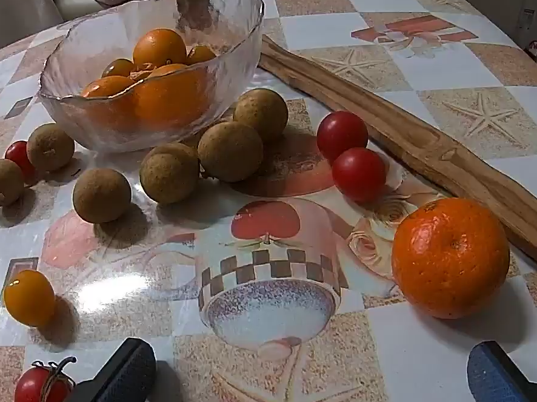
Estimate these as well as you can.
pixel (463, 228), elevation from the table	3.1 cm
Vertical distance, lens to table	11.5 cm
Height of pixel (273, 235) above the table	0.0 cm
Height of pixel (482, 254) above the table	3.0 cm
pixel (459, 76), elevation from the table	0.0 cm
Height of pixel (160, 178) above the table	1.8 cm
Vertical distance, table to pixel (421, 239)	2.6 cm
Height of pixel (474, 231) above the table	3.1 cm
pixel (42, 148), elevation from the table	1.8 cm
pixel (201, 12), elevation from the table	3.4 cm
